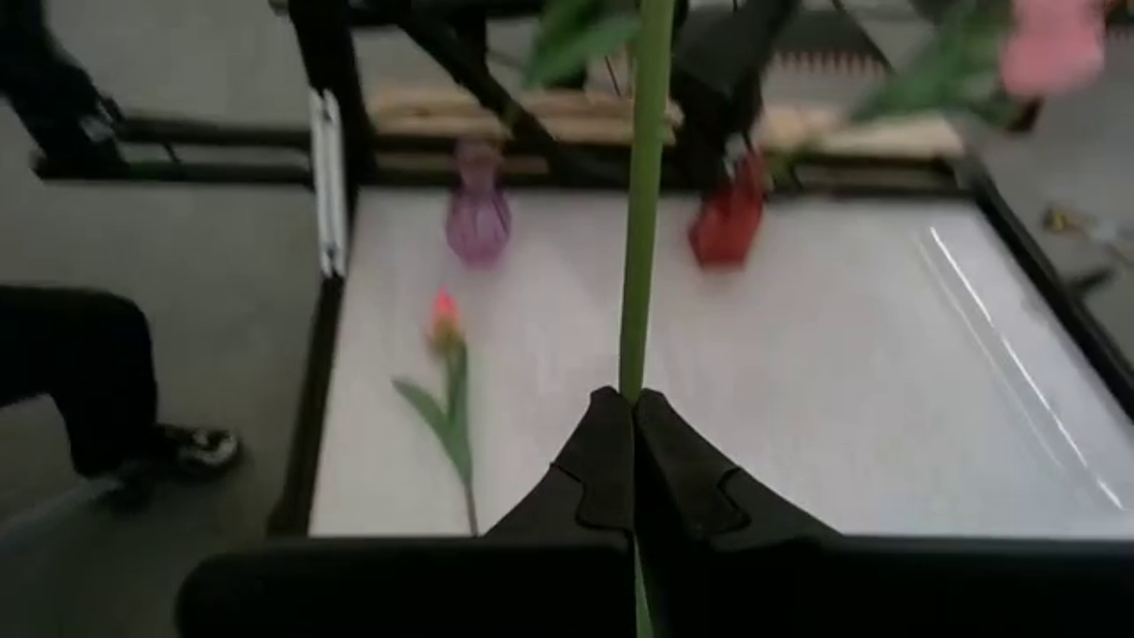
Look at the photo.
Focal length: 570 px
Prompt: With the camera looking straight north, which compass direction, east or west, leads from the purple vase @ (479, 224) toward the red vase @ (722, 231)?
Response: east

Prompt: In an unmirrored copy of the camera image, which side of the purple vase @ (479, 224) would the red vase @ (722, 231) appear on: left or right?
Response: right

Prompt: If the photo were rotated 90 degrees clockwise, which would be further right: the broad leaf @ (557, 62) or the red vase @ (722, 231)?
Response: the broad leaf

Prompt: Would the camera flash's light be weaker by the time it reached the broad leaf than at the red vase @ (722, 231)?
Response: no

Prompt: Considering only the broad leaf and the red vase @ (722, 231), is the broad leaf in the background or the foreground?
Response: the foreground

